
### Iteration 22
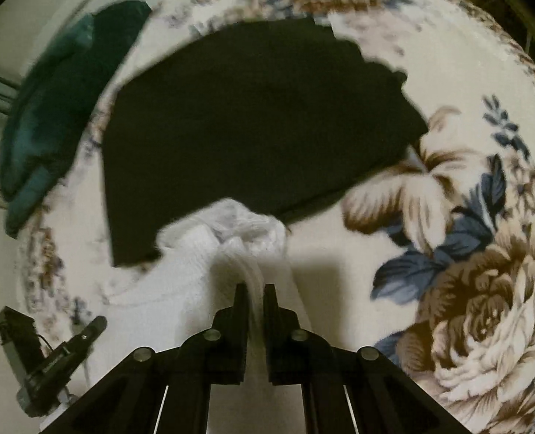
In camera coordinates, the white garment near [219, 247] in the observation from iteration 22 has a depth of 12.4 cm.

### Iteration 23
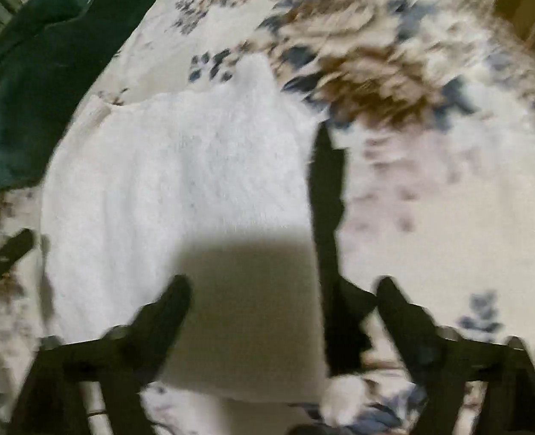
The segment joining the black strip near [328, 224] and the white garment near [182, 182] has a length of 11.1 cm.
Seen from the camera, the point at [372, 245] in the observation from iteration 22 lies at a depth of 14.2 cm.
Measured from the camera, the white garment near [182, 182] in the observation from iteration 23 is 18.8 cm away.
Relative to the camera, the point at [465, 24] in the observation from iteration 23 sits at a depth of 20.1 cm.
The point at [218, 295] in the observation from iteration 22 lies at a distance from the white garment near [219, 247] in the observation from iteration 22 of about 2.8 cm.
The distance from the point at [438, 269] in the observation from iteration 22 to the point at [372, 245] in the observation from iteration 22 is 5.3 cm.
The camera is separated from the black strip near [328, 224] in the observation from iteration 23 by 17.5 cm.
